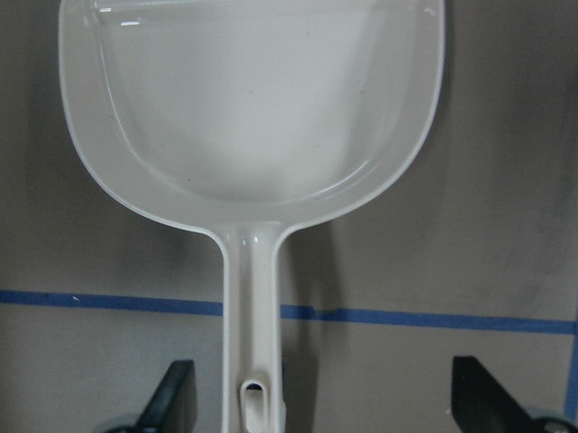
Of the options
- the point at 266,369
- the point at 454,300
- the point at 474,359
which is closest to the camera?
the point at 474,359

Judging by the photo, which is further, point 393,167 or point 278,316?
point 393,167

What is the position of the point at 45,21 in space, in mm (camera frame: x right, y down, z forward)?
(-162, -130, 280)

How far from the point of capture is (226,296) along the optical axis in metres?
0.226

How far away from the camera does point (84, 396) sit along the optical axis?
0.988 feet

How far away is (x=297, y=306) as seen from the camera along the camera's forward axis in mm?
290

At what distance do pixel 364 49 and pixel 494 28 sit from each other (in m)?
0.085

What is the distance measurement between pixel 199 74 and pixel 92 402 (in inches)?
9.54

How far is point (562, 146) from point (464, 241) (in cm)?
8.8

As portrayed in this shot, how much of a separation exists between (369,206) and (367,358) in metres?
0.105

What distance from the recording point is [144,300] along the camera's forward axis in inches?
11.55

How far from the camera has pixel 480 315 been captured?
287 mm

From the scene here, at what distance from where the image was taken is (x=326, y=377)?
294 millimetres

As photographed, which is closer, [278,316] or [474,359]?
[474,359]

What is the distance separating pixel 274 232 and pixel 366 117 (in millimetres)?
102

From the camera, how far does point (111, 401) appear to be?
0.301 m

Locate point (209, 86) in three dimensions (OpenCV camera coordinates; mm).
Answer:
(-52, -86, 279)

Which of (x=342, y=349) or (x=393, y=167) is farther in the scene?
(x=342, y=349)

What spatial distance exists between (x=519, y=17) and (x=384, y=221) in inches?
6.16

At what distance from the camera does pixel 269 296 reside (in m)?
0.229

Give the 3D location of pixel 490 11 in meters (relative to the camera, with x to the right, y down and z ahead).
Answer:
(0.130, -0.132, 0.271)

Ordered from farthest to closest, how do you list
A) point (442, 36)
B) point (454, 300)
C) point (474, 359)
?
point (454, 300)
point (442, 36)
point (474, 359)

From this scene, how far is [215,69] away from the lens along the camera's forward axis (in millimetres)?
277
